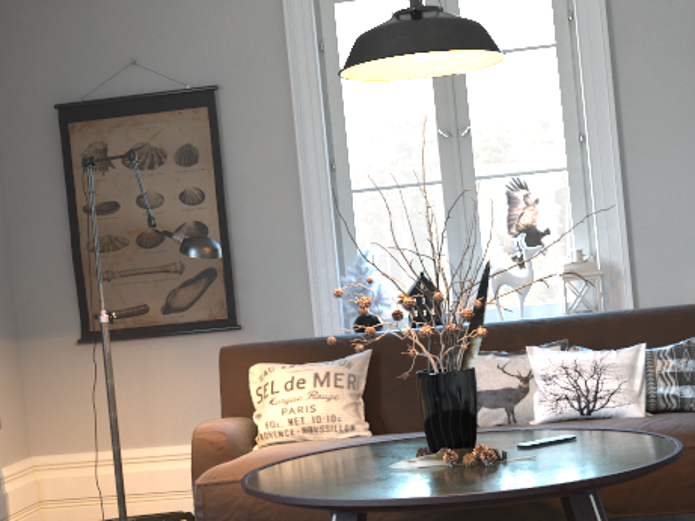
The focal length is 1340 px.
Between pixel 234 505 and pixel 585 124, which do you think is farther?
pixel 585 124

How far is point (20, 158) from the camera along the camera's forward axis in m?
6.35

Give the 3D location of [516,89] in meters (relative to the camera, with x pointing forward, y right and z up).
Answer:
(6.08, 0.76, 0.77)

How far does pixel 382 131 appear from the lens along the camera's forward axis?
6.16 m

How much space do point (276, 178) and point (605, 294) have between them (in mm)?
1581

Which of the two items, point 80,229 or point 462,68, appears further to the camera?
point 80,229

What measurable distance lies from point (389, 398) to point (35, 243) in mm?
1990

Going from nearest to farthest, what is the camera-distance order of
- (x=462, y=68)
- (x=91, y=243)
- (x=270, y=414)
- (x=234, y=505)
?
1. (x=462, y=68)
2. (x=234, y=505)
3. (x=270, y=414)
4. (x=91, y=243)

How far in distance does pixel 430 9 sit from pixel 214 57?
2.46m

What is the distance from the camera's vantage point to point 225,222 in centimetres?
618

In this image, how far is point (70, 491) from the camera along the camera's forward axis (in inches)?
247

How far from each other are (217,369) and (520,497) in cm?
304

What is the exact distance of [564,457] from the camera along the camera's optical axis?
12.6 feet

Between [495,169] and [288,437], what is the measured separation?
165cm

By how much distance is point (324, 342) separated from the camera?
5567 mm

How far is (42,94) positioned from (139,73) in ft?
1.58

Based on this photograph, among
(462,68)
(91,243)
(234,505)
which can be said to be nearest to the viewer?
(462,68)

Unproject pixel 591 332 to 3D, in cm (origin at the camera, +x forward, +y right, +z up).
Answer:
(539, 98, -29)

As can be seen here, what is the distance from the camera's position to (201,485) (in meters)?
5.18

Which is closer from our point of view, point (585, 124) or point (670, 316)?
point (670, 316)

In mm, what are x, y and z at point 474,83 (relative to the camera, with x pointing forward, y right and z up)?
(6109, 573, 803)

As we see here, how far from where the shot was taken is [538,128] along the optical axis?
6.07 m

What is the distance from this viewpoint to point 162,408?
6256 mm
